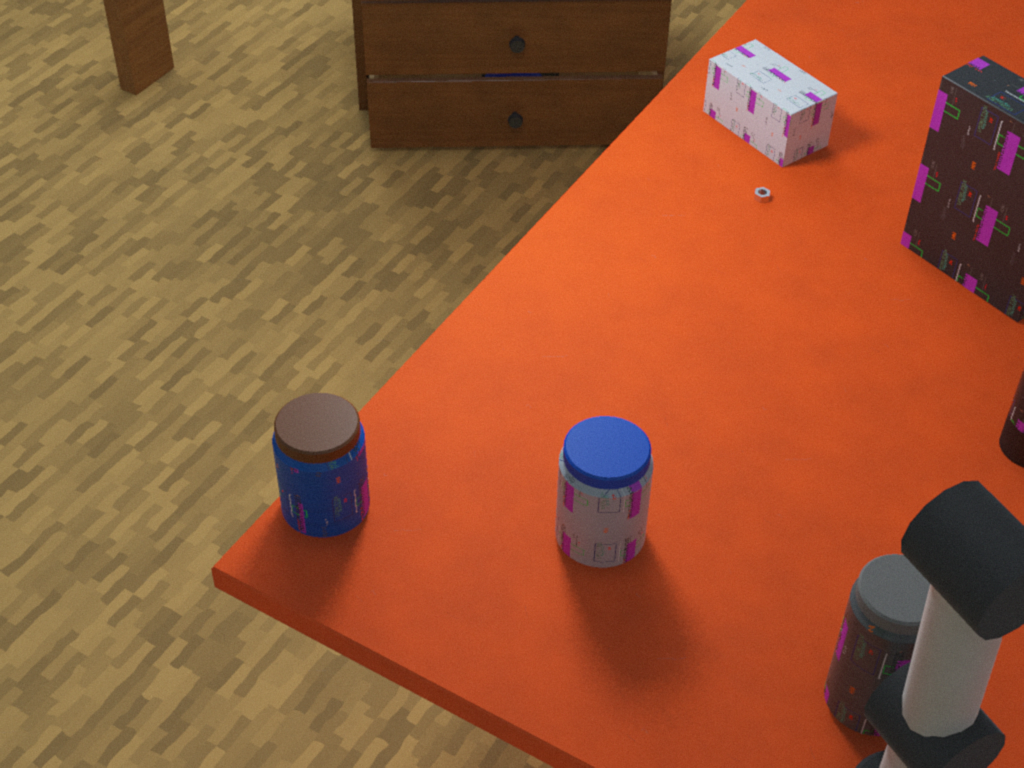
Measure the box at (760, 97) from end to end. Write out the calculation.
Real span ≈ 16.4 cm
Endpoints: (709, 63), (827, 142)
Apparent span = √((827 - 709)² + (142 - 63)²) = 142 px
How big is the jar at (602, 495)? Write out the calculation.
Real span ≈ 13.3 cm
Endpoints: (596, 566), (610, 416)
Apparent span = √((610 - 596)² + (566 - 416)²) = 151 px
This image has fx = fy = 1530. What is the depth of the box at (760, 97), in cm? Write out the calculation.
Depth = focal length · real span / apparent span = 1530 · 16.4 / 142 = 176.7 cm
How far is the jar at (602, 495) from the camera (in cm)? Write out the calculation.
Depth = focal length · real span / apparent span = 1530 · 13.3 / 151 = 134.8 cm
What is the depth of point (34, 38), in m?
3.035
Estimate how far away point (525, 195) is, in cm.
270.1
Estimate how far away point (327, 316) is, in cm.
247.1
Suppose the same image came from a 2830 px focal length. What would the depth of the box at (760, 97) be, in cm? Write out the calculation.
Depth = focal length · real span / apparent span = 2830 · 16.4 / 142 = 326.8 cm
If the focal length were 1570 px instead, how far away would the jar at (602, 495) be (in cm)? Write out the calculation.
Depth = focal length · real span / apparent span = 1570 · 13.3 / 151 = 138.3 cm
